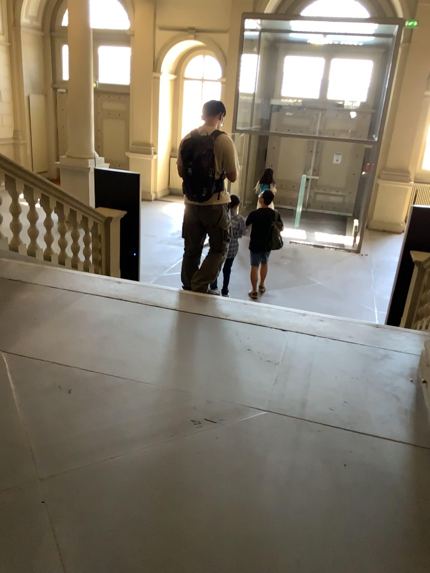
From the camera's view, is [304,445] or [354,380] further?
[354,380]

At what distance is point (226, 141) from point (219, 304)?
4.43 feet

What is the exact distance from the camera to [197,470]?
2.07m

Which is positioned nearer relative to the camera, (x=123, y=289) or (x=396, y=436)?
(x=396, y=436)

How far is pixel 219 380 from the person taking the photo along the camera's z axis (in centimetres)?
278

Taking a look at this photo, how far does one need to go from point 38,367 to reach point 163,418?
0.86 meters

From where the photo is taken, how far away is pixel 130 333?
3.23m

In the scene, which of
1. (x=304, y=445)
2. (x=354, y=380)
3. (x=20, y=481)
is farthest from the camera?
(x=354, y=380)

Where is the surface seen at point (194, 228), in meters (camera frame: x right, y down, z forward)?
(-0.17, -0.46, 4.16)

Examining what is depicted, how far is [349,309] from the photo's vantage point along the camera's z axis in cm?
473

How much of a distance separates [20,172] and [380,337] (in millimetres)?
3664

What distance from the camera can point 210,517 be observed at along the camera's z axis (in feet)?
6.04

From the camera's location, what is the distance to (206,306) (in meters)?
3.73

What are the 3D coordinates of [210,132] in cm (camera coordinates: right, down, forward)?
(-3, -119, 381)

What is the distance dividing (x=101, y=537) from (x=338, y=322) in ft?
7.85

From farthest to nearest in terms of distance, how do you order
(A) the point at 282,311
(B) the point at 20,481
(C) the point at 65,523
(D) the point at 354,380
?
1. (A) the point at 282,311
2. (D) the point at 354,380
3. (B) the point at 20,481
4. (C) the point at 65,523

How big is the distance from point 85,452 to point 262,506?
0.80 m

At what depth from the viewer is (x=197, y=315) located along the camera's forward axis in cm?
359

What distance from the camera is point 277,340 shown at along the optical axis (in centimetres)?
330

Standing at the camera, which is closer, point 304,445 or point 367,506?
point 367,506

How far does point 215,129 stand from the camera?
3836 mm

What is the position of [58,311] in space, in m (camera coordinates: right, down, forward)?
(-1.14, 0.23, 3.46)

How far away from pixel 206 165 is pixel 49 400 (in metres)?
2.20
